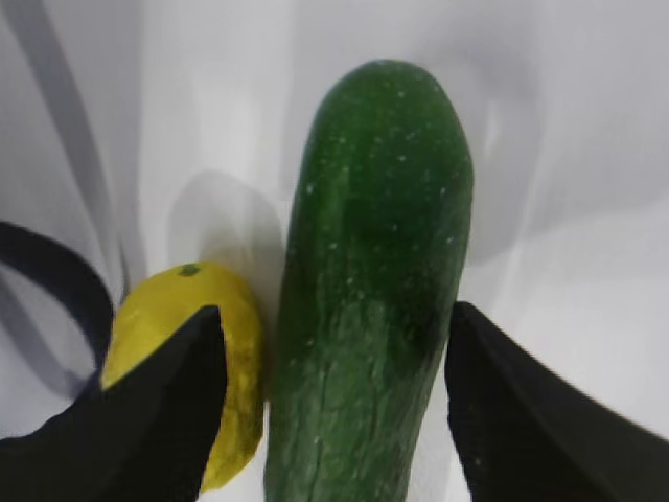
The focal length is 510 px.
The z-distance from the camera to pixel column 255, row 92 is 175 mm.
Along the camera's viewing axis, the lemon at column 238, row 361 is 170 mm out.
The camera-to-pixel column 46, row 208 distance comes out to 217 mm.
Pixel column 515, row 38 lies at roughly 140 mm from the camera.
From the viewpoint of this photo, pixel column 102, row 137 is 200 mm away.
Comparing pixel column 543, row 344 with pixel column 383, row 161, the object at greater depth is pixel column 543, row 344.
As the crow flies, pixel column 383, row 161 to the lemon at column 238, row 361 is 89 mm.
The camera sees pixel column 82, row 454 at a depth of 66 mm.
